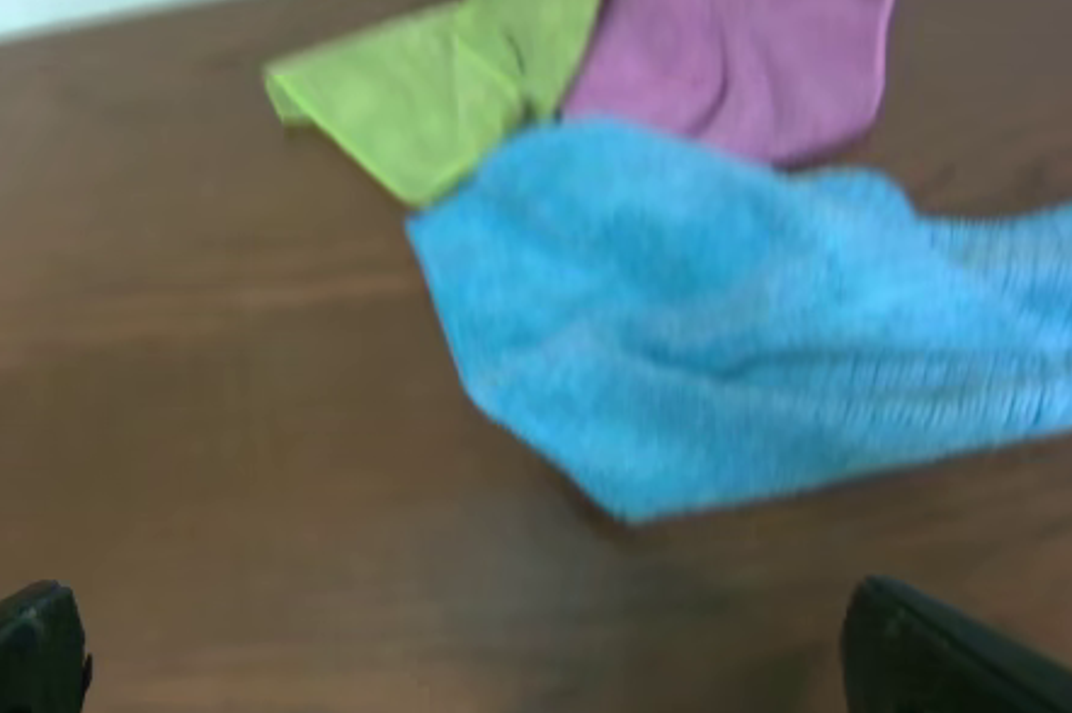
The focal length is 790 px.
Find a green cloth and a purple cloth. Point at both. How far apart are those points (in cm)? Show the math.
Green cloth: pixel (418, 90), depth: about 44.4 cm
Purple cloth: pixel (736, 52), depth: about 40.5 cm
Difference in the image plane: about 16.6 cm
Depth difference = 44.4 - 40.5 = 3.9 cm
Straight-line distance = sqrt(difference in the image plane^2 + depth difference^2) = sqrt(16.6^2 + 3.9^2) = 17.1 cm
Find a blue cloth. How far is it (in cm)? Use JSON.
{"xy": [740, 335], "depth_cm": 28.3}
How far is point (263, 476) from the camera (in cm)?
31.2
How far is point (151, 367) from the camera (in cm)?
35.7
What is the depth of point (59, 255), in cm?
41.8
